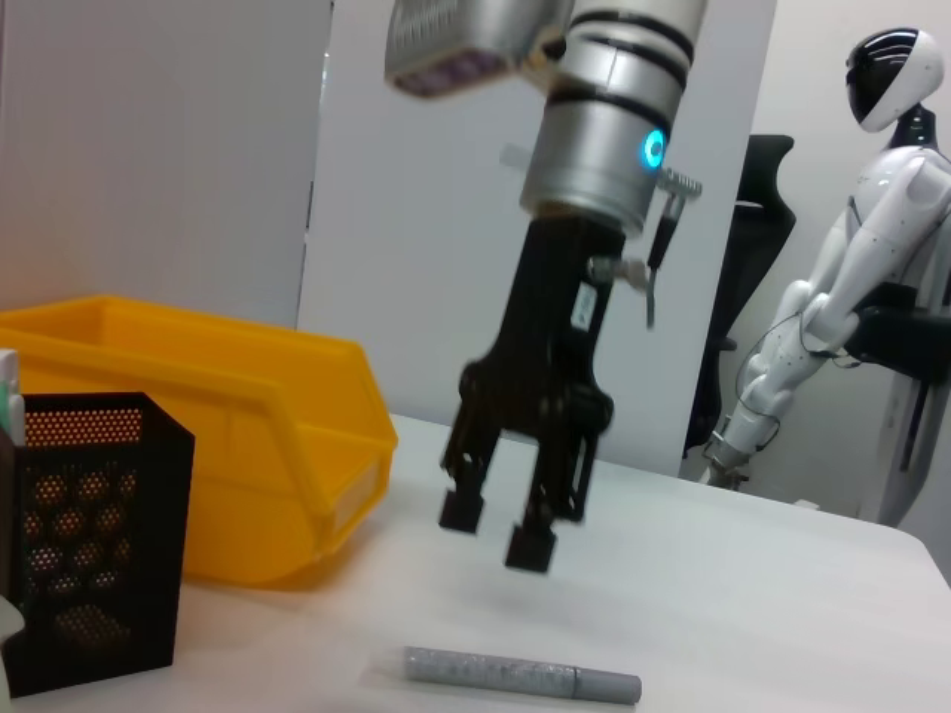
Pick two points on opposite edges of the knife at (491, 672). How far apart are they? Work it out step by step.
Actual span ≈ 11.5 cm
Opposite edges: (403, 663), (641, 690)
Span in pixels = √((641 − 403)² + (690 − 663)²) = 240 px
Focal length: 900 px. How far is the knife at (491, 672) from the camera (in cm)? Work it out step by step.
Depth = focal length × actual span ÷ span in pixels = 900 × 11.5 ÷ 240 = 43.1 cm
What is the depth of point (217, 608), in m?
0.47
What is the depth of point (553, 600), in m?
0.54
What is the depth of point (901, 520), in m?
2.04
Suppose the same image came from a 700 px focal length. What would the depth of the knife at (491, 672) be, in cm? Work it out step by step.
Depth = focal length × actual span ÷ span in pixels = 700 × 11.5 ÷ 240 = 33.5 cm
